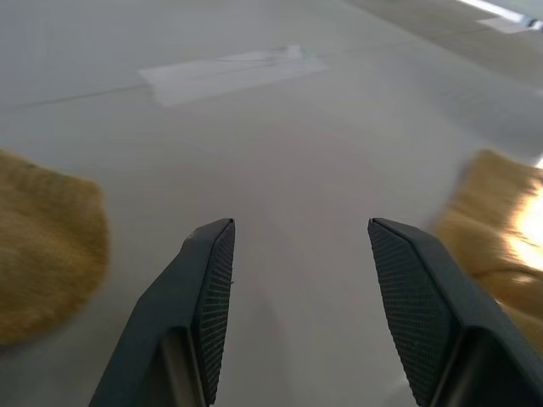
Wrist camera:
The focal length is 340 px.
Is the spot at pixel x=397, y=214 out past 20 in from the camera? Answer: Nope
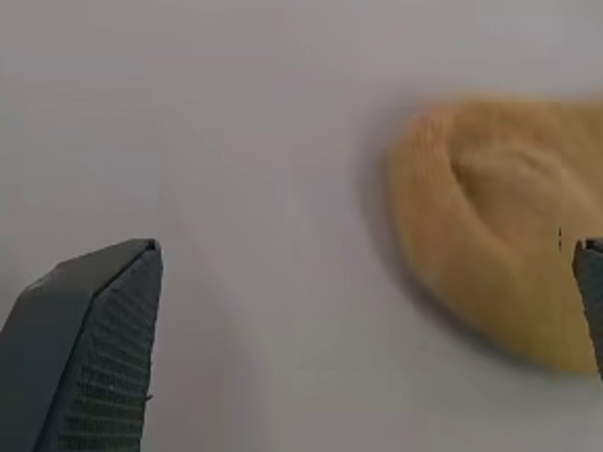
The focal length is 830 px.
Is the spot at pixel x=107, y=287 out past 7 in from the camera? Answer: Nope
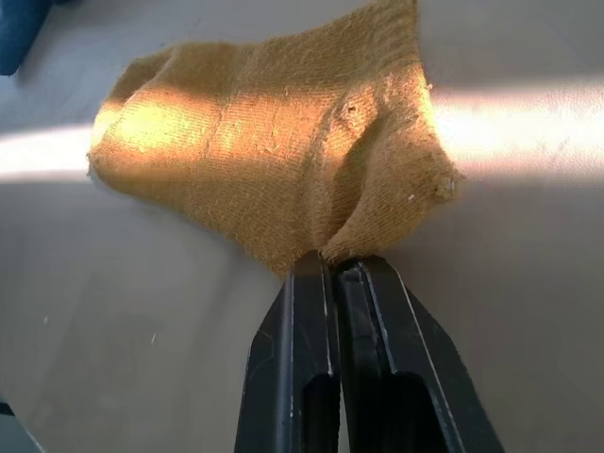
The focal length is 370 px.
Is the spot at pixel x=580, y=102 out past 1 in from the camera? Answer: Yep
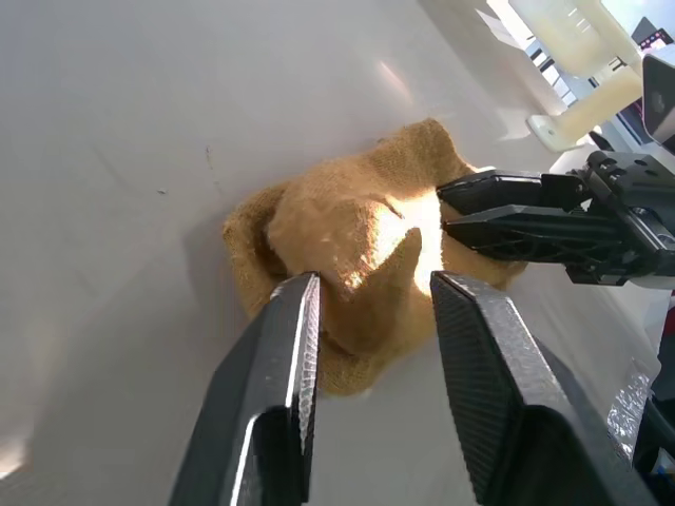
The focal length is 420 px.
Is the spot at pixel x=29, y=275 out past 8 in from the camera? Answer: Nope
